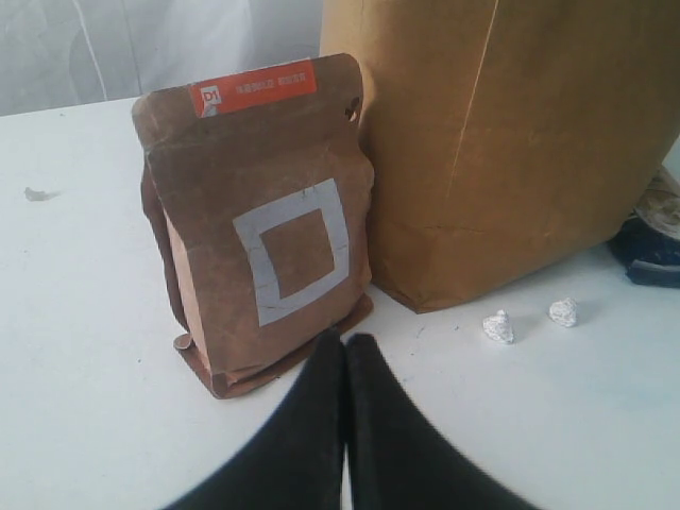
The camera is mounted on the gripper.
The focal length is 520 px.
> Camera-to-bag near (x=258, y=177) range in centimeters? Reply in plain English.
The depth is 24.8 cm.
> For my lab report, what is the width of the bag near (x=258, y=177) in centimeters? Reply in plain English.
11.5 cm or so.
